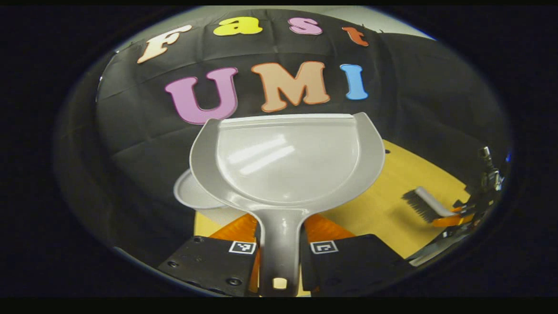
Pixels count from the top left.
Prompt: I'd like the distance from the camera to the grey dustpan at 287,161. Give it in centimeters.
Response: Close to 16.7 cm.

